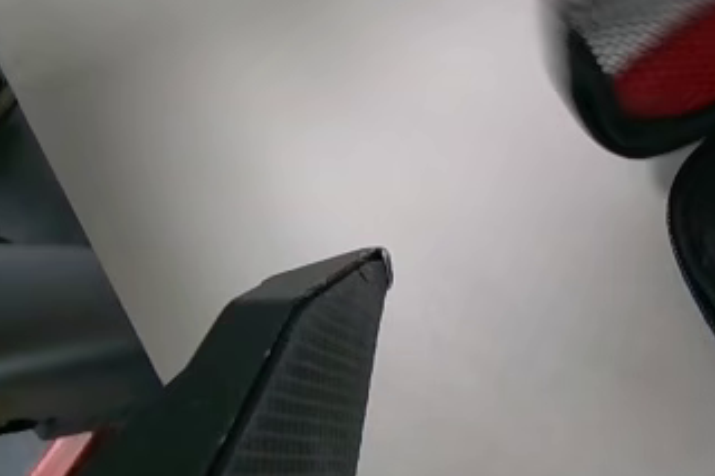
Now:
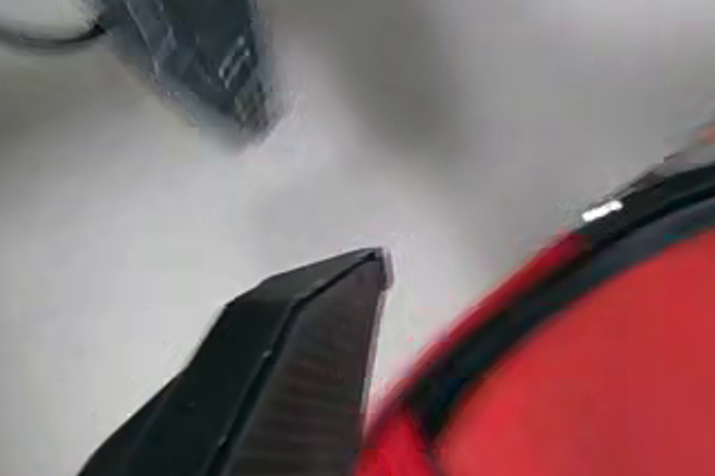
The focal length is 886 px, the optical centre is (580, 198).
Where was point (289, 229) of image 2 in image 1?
out of view
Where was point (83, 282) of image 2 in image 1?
out of view
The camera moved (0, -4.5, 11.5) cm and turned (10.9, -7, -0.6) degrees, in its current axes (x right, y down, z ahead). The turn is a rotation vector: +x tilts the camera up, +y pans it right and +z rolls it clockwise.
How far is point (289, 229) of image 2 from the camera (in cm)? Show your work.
In image 1: out of view, so can't triangulate
Depth ≈ 22.8 cm
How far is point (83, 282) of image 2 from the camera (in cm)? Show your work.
In image 1: out of view, so can't triangulate
Depth ≈ 22.5 cm
